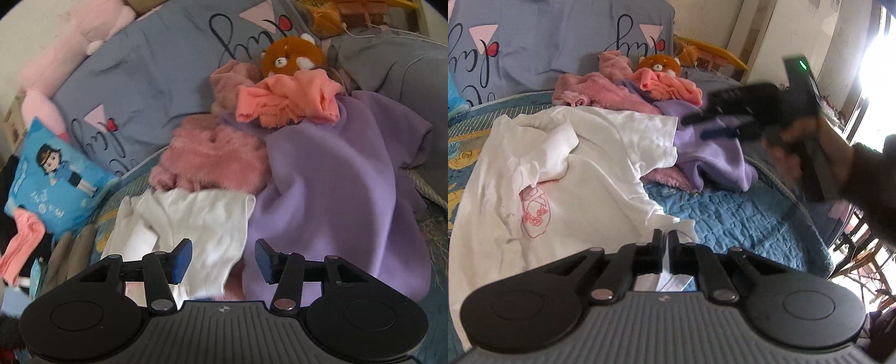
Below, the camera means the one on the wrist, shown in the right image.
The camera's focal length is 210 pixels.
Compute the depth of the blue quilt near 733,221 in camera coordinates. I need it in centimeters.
Approx. 34.6 cm
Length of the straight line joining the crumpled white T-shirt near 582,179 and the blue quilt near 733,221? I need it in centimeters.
Approx. 25.5 cm
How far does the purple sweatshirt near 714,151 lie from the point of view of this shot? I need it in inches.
Approx. 14.4 in
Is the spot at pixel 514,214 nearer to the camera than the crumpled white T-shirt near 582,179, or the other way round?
The spot at pixel 514,214
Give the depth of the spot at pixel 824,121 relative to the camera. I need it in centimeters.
Approx. 16.0 cm
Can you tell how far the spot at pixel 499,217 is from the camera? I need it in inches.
Approx. 7.0 in
